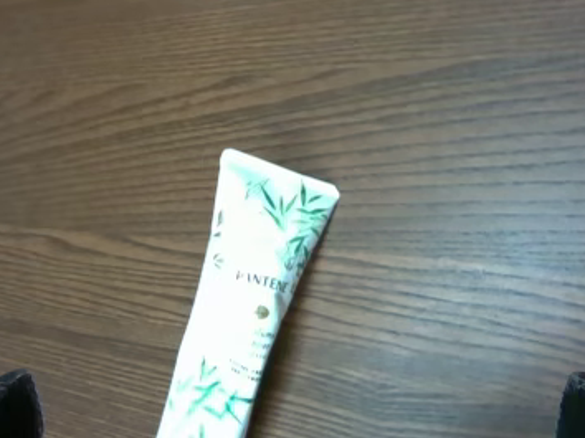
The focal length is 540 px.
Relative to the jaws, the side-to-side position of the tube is 14 mm left.
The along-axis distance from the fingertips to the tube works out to 205 mm.
